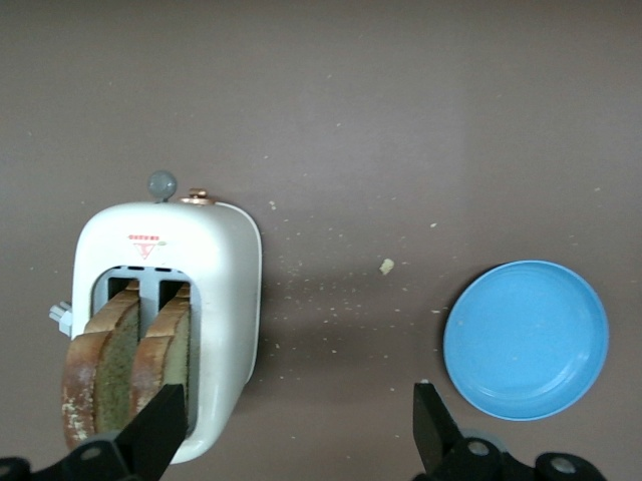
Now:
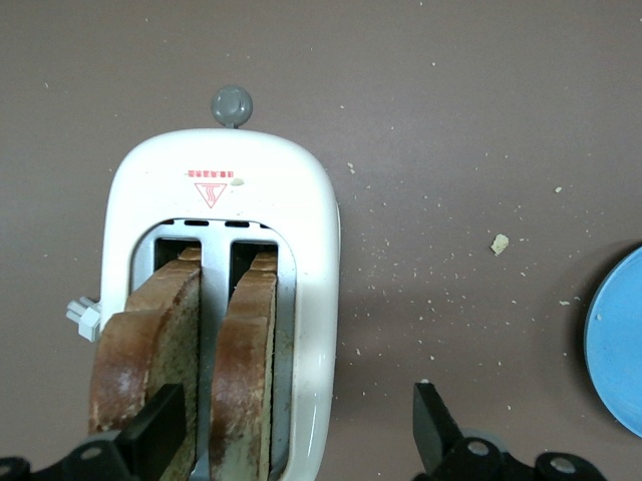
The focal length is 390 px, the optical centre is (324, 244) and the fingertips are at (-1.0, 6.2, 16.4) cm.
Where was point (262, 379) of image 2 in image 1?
[160, 374]
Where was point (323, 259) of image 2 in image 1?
[220, 293]
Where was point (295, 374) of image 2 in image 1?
[200, 367]
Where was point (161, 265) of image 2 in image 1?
[113, 294]
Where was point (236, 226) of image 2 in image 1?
[162, 271]
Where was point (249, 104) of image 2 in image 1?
[174, 183]
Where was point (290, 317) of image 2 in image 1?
[198, 330]
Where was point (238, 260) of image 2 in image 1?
[165, 291]
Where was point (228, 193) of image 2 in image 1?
[156, 250]
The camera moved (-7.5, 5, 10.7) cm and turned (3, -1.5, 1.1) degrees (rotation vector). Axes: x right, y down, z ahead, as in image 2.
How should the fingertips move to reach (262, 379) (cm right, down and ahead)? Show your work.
In image 1: (160, 374)
Lens distortion: small
Corrected for the turn = (160, 374) rotated by (-3, 1.5, -1.1) degrees = (172, 399)
Disparity in x = 172 - 262 = -90 px
Pixels from centre = 172 - 324 = -152 px
Depth = (focal length * move right - pixels from centre * move ahead) / disparity = (390 * (-7.5) - (-152) * 10.7) / (-90) = (-2925 - (-1626.4)) / (-90) = -1298.6 / (-90) = 14.4 cm
Right of the camera = (x - centre x) * depth / focal length = (262 - 324) * 14.4 / 390 = -2.3 cm
Down from the camera = (y - centre y) * depth / focal length = (379 - 244) * 14.4 / 390 = 5.0 cm
Offset = (right, down, depth) - fingertips = (-2.3, 5.0, 14.4) - (-1.0, 6.2, 16.4) = (-1.3, -1.2, -2.0) cm
Would the fingertips close on that exact spot? maybe
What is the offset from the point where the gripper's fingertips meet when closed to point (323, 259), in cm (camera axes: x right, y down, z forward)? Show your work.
In image 1: (220, 293)
Lens distortion: small
Corrected for the turn = (220, 293) rotated by (-3, 1.5, -1.1) degrees = (231, 315)
Disparity in x = 231 - 323 = -92 px
Pixels from centre = 231 - 324 = -93 px
Depth = (focal length * move right - pixels from centre * move ahead) / disparity = (390 * (-7.5) - (-93) * 10.7) / (-92) = (-2925 - (-995.1)) / (-92) = -1929.9 / (-92) = 21.0 cm
Right of the camera = (x - centre x) * depth / focal length = (323 - 324) * 21.0 / 390 = -0.1 cm
Down from the camera = (y - centre y) * depth / focal length = (259 - 244) * 21.0 / 390 = 0.8 cm
Offset = (right, down, depth) - fingertips = (-0.1, 0.8, 21.0) - (-1.0, 6.2, 16.4) = (0.9, -5.4, 4.6) cm
Would the fingertips close on that exact spot? no
